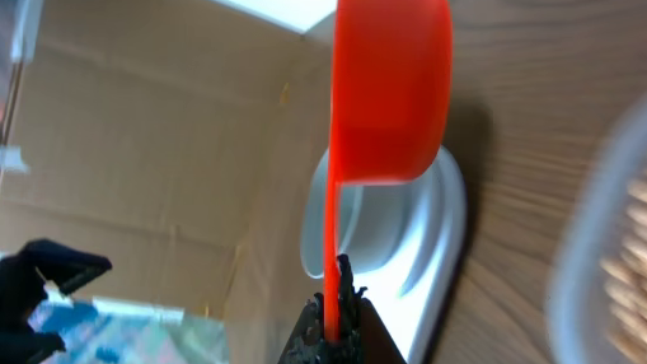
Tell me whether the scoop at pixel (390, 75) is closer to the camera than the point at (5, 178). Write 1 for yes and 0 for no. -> 1
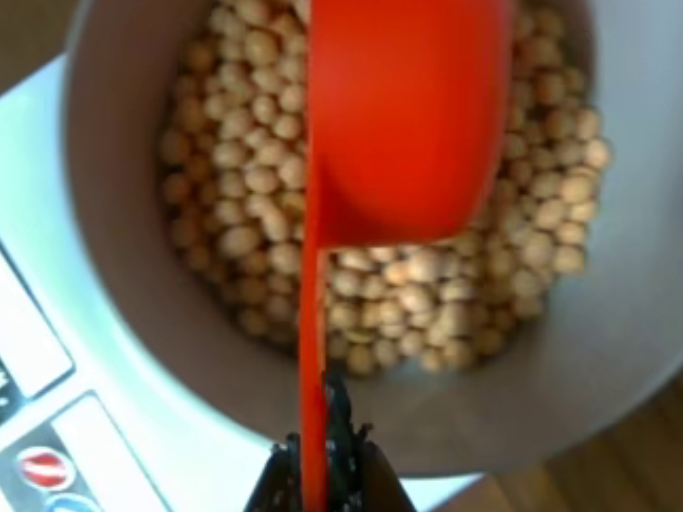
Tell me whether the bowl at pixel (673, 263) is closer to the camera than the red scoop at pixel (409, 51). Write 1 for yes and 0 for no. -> 0
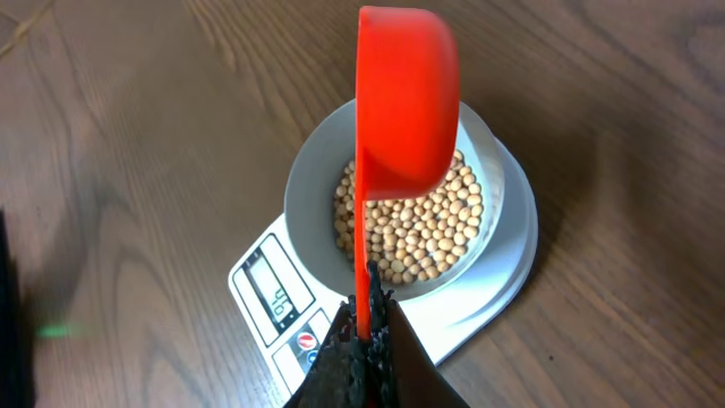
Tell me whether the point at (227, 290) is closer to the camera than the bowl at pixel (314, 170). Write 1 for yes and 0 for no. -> 0
